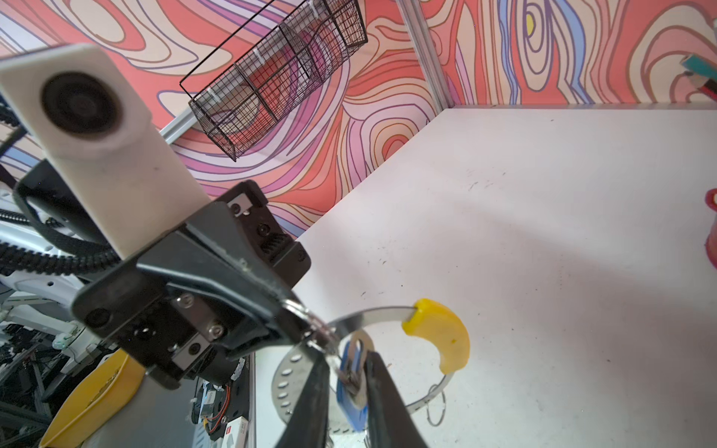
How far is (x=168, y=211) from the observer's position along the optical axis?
13.5 centimetres

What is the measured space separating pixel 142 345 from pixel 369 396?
0.12 metres

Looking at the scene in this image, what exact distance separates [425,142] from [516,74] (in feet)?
0.72

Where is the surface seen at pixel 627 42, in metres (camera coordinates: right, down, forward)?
(0.407, -0.243, 0.359)

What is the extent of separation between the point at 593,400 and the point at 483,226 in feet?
0.71

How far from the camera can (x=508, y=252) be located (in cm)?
32.7

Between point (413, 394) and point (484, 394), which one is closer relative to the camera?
point (484, 394)

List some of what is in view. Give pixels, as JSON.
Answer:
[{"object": "keyring", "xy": [285, 382]}]

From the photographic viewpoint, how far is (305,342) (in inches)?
3.22

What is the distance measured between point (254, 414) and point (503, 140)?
0.62m

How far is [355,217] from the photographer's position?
603 mm

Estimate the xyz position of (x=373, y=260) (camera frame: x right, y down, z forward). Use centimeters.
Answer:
(5.4, 6.5, 46.5)

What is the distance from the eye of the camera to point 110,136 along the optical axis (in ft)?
0.33

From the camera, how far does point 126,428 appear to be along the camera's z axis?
21.48 inches

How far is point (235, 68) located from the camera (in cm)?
54.0

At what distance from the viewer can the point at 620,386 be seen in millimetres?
199

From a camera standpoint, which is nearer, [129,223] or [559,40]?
[129,223]
